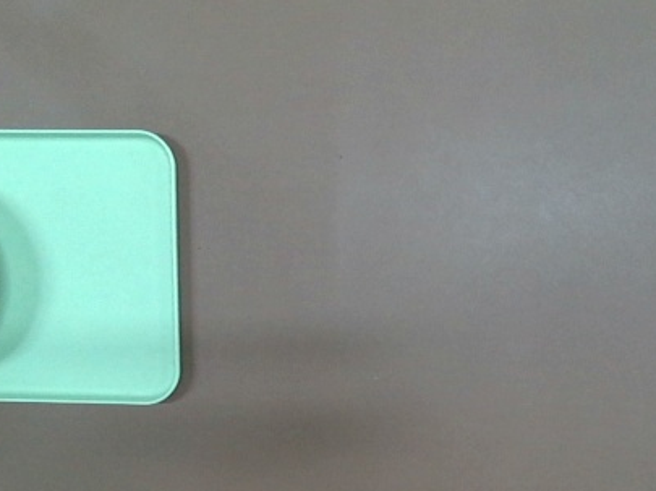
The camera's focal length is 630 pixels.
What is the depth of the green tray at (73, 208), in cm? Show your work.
Physical size ≈ 26.7 cm
Edges: (26, 132), (26, 401)
Apparent size = 401 - 132 = 269 px
Distance from the camera = focal length · physical size / apparent size = 630 · 26.7 / 269 = 62.5 cm
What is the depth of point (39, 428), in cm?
63.8
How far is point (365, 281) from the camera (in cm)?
60.8
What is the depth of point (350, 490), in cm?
63.2
